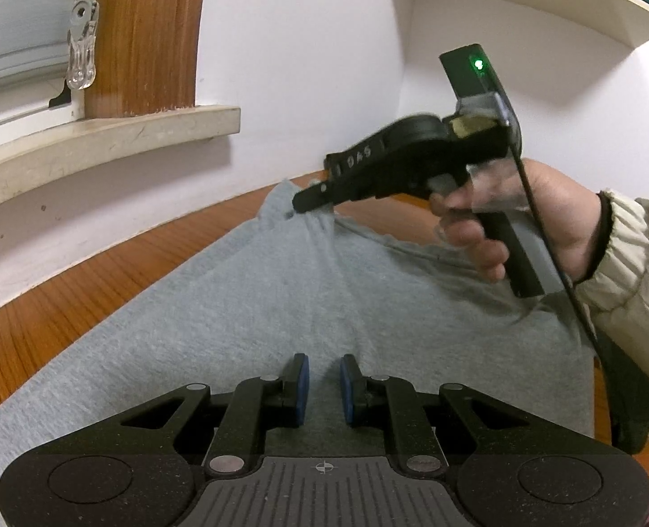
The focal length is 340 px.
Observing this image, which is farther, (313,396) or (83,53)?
(83,53)

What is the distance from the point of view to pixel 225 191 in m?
0.39

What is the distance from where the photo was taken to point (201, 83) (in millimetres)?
295

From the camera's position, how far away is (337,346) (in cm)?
18.2

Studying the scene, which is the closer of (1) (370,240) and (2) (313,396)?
(2) (313,396)

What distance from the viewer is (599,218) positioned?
187 millimetres

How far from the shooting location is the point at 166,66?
0.770 feet

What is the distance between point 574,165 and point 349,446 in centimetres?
78.9

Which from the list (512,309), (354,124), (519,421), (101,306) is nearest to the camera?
(519,421)

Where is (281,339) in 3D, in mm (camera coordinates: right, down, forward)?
(-24, 42, 182)

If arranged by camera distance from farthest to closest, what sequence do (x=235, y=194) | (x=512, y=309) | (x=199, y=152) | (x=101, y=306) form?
(x=235, y=194)
(x=199, y=152)
(x=512, y=309)
(x=101, y=306)

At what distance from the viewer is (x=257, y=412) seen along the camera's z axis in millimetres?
84

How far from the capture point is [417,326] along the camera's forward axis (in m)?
0.21

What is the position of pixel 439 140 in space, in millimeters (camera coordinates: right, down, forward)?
(74, -80, 199)

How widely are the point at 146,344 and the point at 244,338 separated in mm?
56

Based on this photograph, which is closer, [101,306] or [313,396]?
[313,396]

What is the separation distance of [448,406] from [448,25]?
2.727ft

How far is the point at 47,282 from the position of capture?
0.21 metres

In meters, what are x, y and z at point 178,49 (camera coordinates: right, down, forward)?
(-0.129, -0.193, 0.235)

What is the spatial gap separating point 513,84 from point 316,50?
0.48m

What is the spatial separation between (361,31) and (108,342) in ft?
1.99

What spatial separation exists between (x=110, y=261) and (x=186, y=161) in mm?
132

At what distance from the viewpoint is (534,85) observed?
1.871 ft
